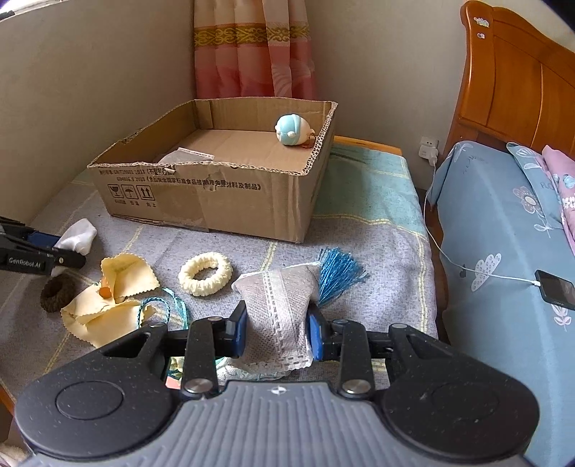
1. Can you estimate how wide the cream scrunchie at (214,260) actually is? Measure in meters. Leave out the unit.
0.047
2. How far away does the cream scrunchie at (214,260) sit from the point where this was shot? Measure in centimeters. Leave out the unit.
23.8
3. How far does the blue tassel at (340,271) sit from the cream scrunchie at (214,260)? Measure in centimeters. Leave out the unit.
11.2
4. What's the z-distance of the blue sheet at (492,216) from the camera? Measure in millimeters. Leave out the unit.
527
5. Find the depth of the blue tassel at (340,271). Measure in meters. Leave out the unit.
0.229
